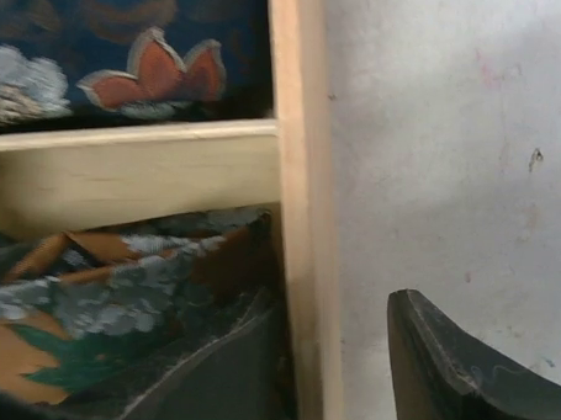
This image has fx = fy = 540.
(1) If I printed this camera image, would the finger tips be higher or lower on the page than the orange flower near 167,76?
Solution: Lower.
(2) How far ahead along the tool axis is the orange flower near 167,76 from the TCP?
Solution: 1.3 centimeters.
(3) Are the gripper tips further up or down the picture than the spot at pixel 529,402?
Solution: Up.
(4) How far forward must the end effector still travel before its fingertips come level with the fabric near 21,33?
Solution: 1.5 centimeters.
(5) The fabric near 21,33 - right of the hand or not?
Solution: No.
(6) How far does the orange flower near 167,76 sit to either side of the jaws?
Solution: Left 3.3 centimeters.
